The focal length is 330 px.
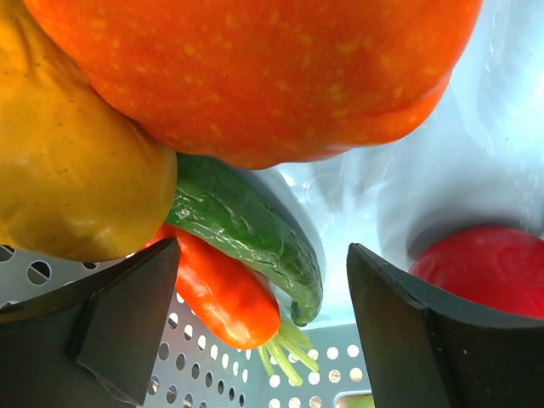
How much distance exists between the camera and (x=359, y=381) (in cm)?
21.8

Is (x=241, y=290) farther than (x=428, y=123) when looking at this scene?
Yes

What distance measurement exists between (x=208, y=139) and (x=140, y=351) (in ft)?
0.246

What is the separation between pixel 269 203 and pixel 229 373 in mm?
124

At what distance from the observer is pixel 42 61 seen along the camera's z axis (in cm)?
6.3

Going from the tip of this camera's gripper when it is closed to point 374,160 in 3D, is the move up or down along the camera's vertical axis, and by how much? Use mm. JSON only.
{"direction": "up", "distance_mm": 39}

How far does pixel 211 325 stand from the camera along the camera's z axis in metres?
0.176

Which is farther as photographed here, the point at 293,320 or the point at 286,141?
the point at 293,320

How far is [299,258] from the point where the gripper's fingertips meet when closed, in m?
0.021

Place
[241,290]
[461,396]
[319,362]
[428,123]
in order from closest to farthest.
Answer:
[461,396]
[428,123]
[241,290]
[319,362]

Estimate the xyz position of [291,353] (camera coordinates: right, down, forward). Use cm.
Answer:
(1.2, 10.3, 23.6)

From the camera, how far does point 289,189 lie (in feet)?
0.502

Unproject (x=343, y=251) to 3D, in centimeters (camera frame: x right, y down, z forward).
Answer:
(3.9, 2.4, 18.5)

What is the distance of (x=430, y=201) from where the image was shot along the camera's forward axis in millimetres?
155

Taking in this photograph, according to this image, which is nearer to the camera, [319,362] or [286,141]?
[286,141]

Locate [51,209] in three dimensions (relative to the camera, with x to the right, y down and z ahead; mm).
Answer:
(-47, 0, 69)

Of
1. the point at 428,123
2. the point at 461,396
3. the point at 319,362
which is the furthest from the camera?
the point at 319,362

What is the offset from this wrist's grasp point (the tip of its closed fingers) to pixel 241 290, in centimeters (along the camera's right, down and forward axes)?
(-1.0, 2.4, 2.4)

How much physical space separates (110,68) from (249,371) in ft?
0.741

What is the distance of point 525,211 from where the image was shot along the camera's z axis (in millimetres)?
156

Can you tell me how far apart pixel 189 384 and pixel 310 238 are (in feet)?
0.334

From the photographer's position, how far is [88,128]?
6.9 centimetres

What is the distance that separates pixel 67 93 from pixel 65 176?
0.017 m

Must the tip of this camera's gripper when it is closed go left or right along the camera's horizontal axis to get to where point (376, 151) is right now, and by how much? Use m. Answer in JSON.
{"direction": "right", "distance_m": 0.048}

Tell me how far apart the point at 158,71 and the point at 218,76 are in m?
0.011

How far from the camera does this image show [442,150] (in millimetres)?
134

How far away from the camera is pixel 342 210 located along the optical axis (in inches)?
6.36
